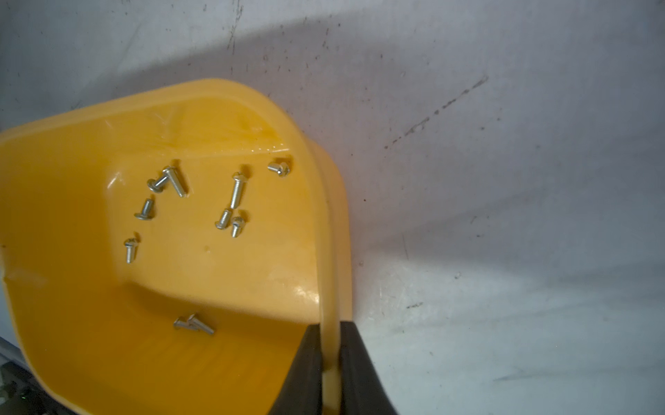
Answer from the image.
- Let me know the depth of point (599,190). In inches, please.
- about 4.0 inches
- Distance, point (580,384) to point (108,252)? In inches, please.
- about 13.6 inches
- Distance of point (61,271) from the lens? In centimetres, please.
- about 18.8 centimetres
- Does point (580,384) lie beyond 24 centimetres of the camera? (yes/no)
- no
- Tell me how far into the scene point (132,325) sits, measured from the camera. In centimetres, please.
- about 20.2 centimetres
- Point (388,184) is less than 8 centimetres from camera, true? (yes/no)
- no
